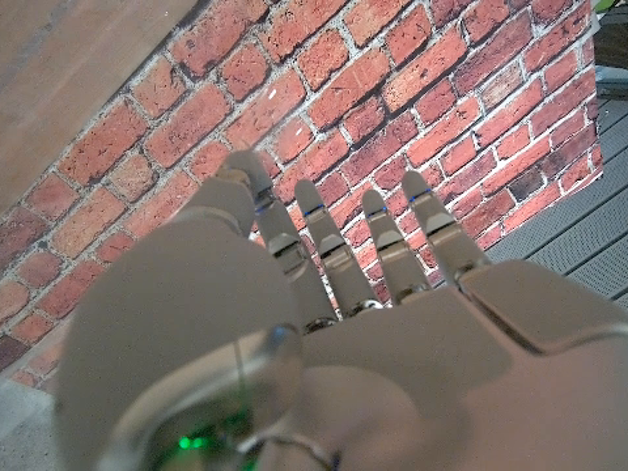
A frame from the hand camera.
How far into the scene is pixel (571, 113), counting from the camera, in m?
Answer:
0.675 metres, roughly.
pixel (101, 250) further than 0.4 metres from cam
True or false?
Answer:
true
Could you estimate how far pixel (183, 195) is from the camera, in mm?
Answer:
The depth is 632 millimetres.
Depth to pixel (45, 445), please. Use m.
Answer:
The depth is 0.805 metres.
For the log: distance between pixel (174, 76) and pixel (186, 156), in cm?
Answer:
Straight line: 12.8 centimetres.
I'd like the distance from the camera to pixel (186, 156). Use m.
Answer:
Pixel (186, 156) sits about 0.598 metres away.
